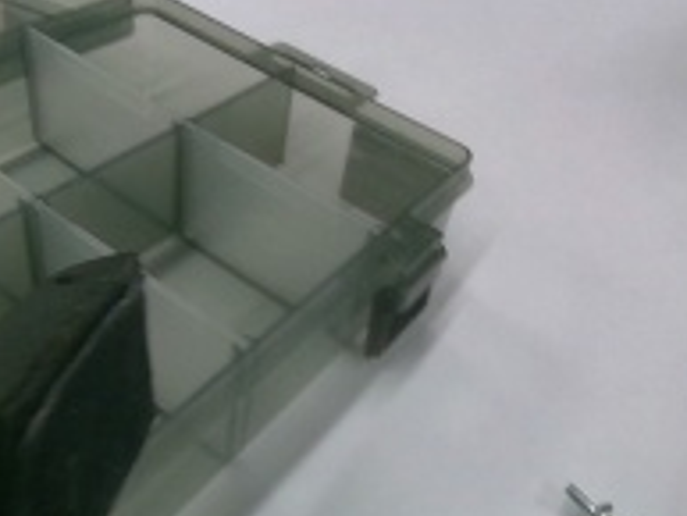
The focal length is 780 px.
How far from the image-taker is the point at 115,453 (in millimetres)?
88

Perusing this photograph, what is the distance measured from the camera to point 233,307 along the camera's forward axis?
21.3 centimetres

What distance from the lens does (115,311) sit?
8.7cm

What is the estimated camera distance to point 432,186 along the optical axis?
0.660 ft

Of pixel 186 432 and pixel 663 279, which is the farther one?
pixel 663 279

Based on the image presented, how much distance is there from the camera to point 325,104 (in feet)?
0.775

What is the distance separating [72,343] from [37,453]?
0.013 metres

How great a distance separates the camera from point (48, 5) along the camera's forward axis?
29.3 centimetres

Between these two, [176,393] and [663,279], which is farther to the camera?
[663,279]

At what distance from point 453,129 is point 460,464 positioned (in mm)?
153

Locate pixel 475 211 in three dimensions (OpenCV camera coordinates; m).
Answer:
(0.045, -0.016, 0.266)

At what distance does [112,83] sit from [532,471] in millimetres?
151

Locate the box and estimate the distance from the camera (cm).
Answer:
(37,233), 17.3 cm

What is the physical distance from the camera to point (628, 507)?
0.189m

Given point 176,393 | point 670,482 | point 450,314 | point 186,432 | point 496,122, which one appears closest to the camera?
point 186,432

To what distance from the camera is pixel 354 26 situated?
353mm

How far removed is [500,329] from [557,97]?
5.98 inches

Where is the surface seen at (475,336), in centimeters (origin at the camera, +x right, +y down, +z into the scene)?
(3.8, 2.2, 22.2)
